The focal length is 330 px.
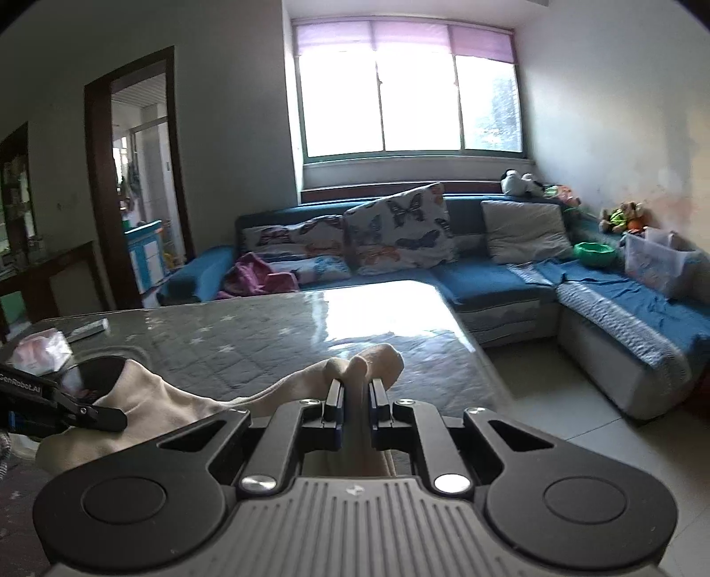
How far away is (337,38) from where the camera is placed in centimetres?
208.0

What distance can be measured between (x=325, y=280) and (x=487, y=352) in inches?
35.24

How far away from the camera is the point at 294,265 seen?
1717 mm

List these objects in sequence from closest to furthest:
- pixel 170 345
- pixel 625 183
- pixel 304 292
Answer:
pixel 170 345, pixel 304 292, pixel 625 183

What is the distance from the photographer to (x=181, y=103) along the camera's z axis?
1668 millimetres

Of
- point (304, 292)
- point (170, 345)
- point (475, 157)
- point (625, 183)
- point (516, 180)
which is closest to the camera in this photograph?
point (170, 345)

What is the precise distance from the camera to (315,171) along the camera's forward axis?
97.02 inches

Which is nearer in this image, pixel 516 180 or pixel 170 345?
pixel 170 345

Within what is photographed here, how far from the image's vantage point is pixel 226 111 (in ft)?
5.701

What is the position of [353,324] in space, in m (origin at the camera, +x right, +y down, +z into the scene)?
(-0.001, 0.024, 0.522)

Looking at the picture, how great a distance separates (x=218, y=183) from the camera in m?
1.913

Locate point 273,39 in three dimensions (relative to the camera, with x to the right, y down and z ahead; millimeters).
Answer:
(-517, -1724, 1554)

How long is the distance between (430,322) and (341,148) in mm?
2455

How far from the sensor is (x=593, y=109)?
4.921 feet

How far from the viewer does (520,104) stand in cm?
234.8

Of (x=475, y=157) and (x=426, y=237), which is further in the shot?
(x=475, y=157)

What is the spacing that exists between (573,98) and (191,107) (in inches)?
105.91

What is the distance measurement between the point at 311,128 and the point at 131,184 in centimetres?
234.5

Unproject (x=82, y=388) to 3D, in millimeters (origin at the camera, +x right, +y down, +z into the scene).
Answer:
(-437, 128, 388)

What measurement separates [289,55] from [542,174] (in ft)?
7.367

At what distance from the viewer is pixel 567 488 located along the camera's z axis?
4.7cm

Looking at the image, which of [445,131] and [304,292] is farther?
[445,131]

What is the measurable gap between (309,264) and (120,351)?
127.1 cm
